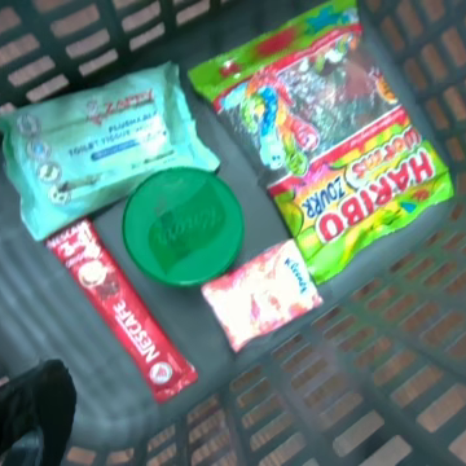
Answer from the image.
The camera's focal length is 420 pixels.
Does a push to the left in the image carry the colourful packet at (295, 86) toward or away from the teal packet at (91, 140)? toward
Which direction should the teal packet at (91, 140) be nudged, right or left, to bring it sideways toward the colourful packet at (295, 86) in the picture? right
